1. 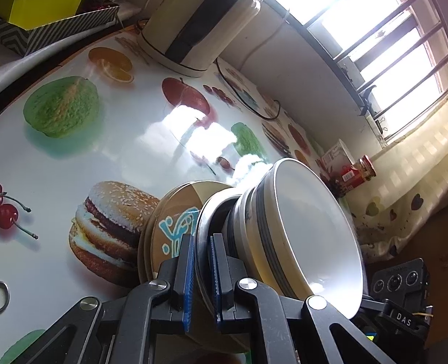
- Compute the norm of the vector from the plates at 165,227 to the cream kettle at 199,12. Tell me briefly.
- Straight line: 9.6 inches.
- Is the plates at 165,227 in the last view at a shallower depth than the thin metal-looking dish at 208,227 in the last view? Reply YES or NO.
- NO
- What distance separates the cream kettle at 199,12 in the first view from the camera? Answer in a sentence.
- It's 8.3 inches away.
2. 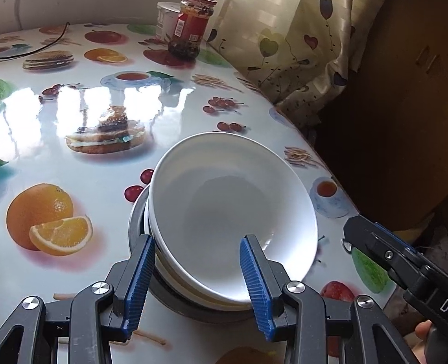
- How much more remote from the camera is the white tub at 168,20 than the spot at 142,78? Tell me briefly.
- Roughly 3.2 inches farther from the camera.
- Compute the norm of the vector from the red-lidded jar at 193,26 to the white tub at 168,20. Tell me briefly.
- Approximately 3.4 inches.
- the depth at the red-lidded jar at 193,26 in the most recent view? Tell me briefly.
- Roughly 15.0 inches from the viewpoint.
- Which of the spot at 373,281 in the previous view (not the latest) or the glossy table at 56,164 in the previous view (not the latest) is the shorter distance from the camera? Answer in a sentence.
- The nearer one is the glossy table at 56,164 in the previous view (not the latest).
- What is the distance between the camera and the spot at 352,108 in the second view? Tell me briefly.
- About 35.2 inches.
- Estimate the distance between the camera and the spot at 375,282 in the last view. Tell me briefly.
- Roughly 10.1 inches.
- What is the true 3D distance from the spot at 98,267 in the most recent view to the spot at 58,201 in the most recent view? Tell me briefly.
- Around 2.8 inches, point to point.
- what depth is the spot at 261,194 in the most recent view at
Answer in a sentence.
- I'd estimate 6.7 inches.
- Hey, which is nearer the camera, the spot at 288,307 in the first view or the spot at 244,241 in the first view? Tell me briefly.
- Looks like the spot at 288,307 in the first view.
